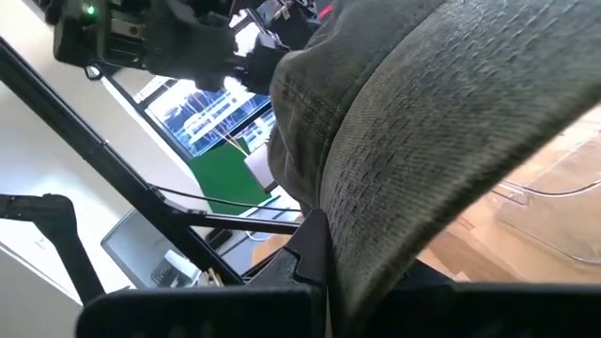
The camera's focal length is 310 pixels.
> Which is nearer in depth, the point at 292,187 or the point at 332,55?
The point at 332,55, I think.
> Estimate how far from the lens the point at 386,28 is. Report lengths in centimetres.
About 9.9 centimetres from the camera.
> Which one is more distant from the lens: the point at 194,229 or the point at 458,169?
The point at 194,229 lies farther out.
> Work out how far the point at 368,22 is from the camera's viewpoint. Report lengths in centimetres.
10.4 centimetres or so.
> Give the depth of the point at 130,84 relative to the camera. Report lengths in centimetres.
It's about 317.6 centimetres away.
